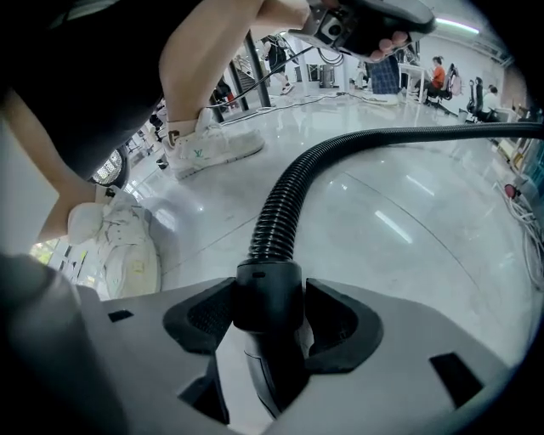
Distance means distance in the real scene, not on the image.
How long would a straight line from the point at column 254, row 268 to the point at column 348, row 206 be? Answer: 13.0 centimetres
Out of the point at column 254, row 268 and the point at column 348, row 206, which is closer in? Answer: the point at column 254, row 268
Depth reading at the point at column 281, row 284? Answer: 9.5 centimetres
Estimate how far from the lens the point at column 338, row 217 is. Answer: 13.9 centimetres
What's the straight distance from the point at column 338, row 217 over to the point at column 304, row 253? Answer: 6.0 centimetres
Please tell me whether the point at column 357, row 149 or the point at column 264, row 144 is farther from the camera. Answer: the point at column 264, row 144
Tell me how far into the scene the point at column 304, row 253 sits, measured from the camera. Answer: 12.5 centimetres
